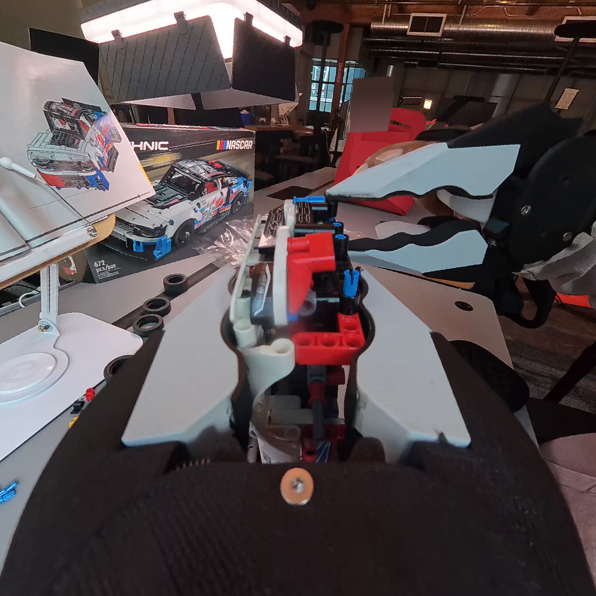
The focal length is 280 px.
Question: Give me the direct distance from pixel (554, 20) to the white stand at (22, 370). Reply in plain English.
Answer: The distance from pixel (554, 20) to the white stand at (22, 370) is 325.6 in.

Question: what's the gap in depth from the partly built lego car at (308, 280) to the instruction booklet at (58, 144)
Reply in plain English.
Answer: The range offset of the instruction booklet at (58, 144) beyond the partly built lego car at (308, 280) is 9.3 in.

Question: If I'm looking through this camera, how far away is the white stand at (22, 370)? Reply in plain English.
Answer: From where the picture was taken, the white stand at (22, 370) is about 13.5 in away.

